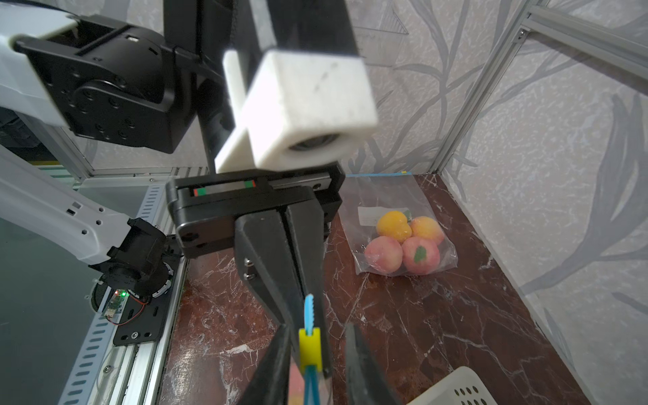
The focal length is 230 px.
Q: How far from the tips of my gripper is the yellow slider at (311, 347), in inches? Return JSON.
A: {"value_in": 0.3}
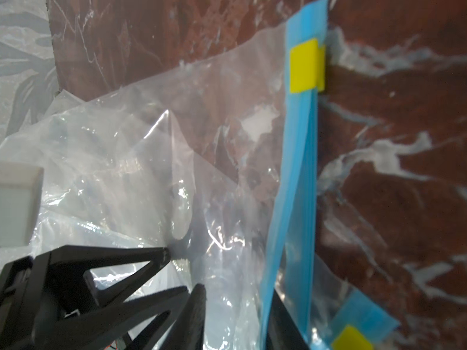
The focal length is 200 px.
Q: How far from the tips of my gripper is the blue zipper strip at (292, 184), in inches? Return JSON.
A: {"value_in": 2.2}
